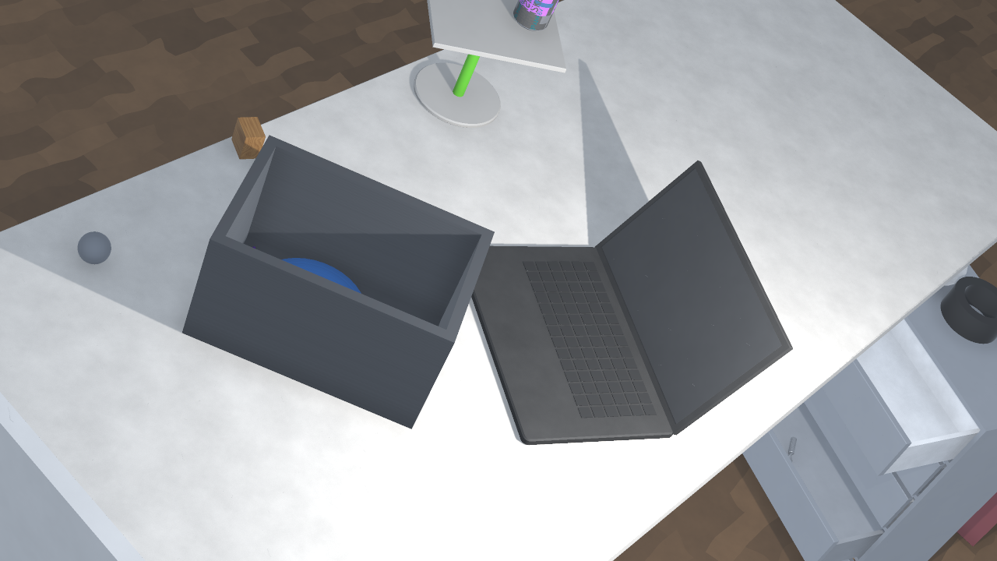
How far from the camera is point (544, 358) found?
1990mm

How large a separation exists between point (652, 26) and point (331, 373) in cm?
106.2

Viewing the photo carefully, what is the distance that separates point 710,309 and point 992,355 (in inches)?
34.62

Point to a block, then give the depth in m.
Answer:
[248, 137], 2.034 m

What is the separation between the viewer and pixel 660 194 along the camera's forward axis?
2.109 metres

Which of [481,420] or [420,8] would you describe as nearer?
[481,420]

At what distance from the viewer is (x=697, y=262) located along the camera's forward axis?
2.030 metres

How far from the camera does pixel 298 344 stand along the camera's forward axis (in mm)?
1800

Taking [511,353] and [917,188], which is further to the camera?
[917,188]

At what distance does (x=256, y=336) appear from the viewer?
1.807 m

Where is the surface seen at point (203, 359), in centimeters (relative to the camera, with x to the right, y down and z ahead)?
(-35.2, 9.4, 181.9)

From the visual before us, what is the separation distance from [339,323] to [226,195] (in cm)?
34.5

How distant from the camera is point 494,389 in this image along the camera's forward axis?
1.942 meters

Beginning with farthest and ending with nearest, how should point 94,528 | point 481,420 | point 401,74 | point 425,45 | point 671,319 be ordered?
point 425,45 > point 401,74 > point 671,319 > point 481,420 > point 94,528

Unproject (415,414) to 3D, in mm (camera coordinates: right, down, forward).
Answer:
(-100, 161, 1835)

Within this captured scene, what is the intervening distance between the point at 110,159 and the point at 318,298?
1.398 metres

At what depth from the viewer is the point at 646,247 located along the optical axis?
210.0 centimetres

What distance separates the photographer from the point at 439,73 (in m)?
2.314
